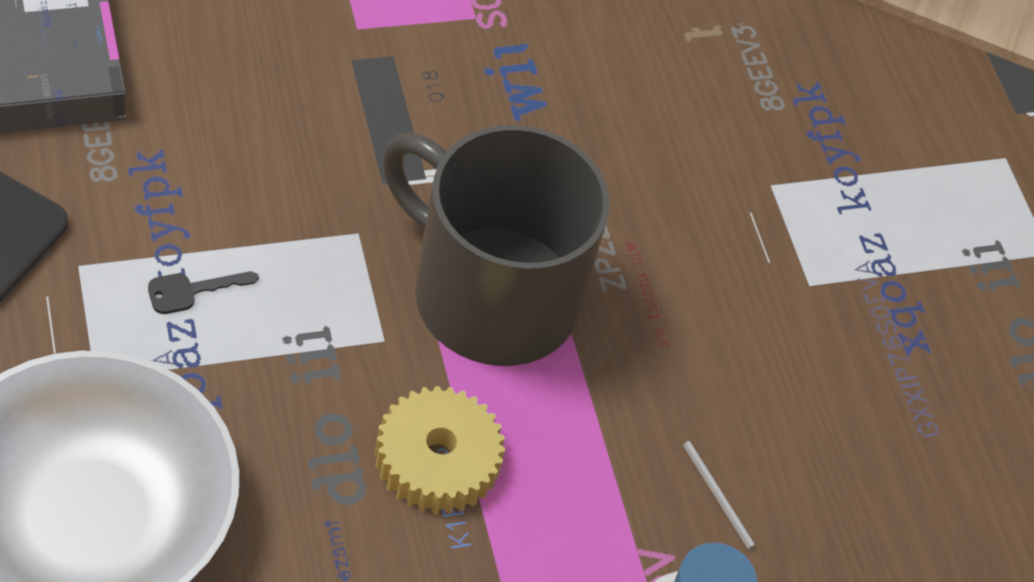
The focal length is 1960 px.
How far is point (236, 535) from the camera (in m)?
0.88
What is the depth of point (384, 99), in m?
1.04
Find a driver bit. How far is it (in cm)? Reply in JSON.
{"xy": [719, 495], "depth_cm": 92.3}
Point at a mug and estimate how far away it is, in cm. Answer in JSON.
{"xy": [506, 218], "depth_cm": 98.6}
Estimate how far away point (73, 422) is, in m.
0.89
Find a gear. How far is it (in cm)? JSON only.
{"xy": [433, 470], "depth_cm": 89.6}
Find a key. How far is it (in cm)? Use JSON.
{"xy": [185, 290], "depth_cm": 94.7}
